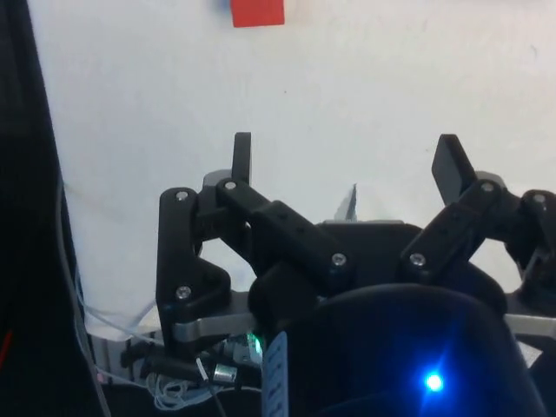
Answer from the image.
What depth does the camera see the point at (484, 93) at? No need to be exact.
Answer: 62 centimeters
If I'm looking through this camera, how far away is the point at (143, 190)? No need to be exact.
Answer: 70 centimeters
Do you think the point at (148, 314) or the point at (57, 197) is closer to the camera?
Answer: the point at (57, 197)
Pick the nearer of the point at (265, 193) and the point at (36, 344).
Answer: the point at (265, 193)
Is the point at (366, 117) less than 100 centimeters away from where the picture was taken? Yes or no?
Answer: yes
